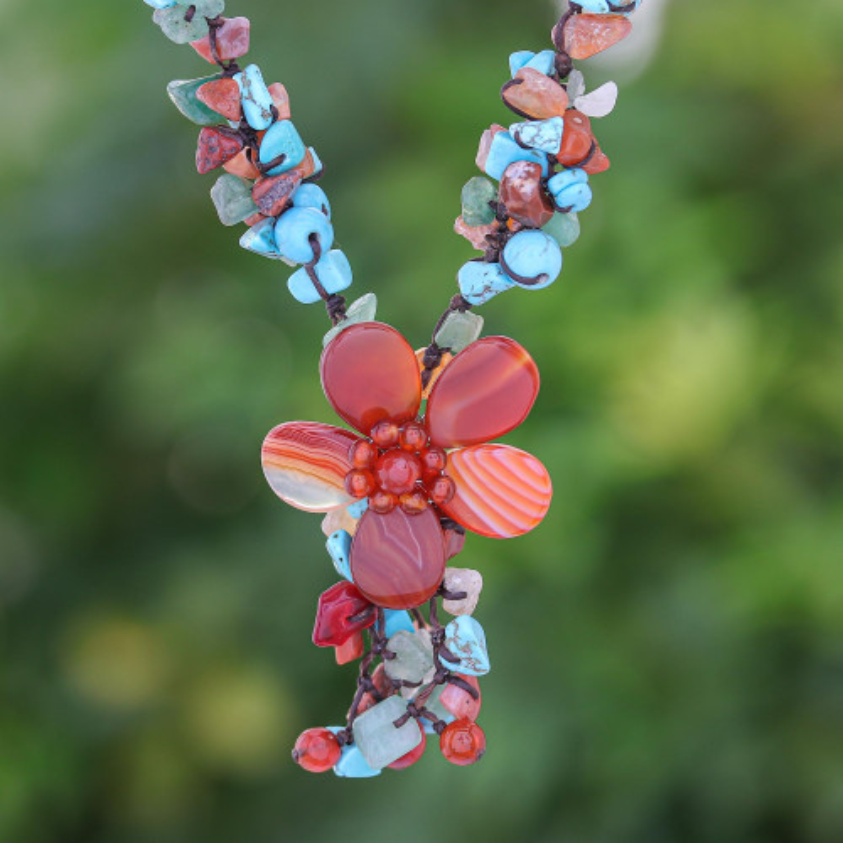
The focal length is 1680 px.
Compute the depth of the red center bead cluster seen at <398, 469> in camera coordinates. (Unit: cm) It's 31.1 cm away.
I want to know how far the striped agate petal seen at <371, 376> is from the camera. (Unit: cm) 30.9 cm or so.
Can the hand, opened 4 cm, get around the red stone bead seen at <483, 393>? yes
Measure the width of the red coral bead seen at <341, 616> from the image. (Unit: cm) About 1.0 cm.
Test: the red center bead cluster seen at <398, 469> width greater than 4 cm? no
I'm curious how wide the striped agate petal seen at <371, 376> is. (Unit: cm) My estimate is 1.8 cm.
